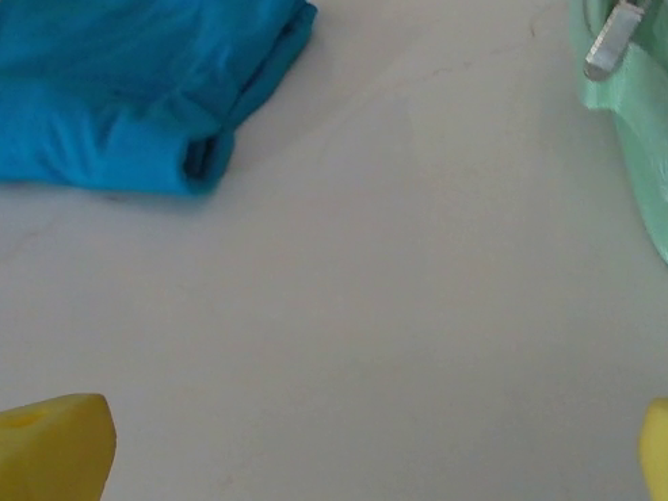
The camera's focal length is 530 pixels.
**Check if the spot at x=347, y=176 is closer to camera than the spot at x=493, y=268. (yes/no)**
no

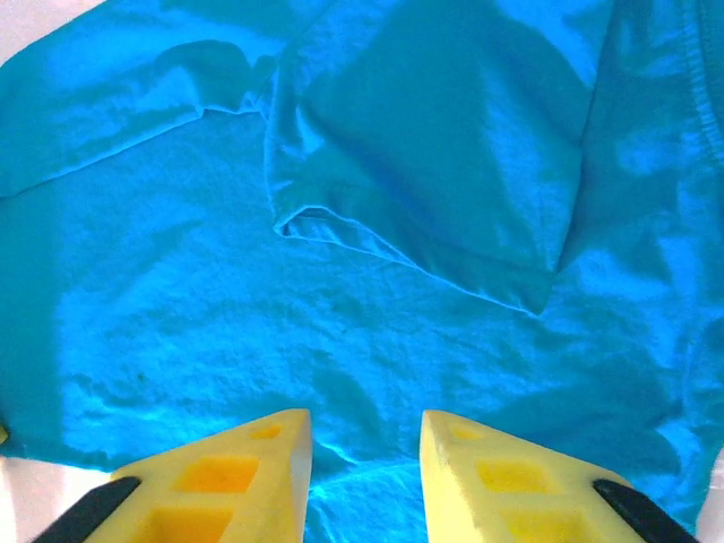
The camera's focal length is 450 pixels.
**Check if the spot at x=658, y=460 is closer to camera than the spot at x=209, y=20. (yes/no)**
yes

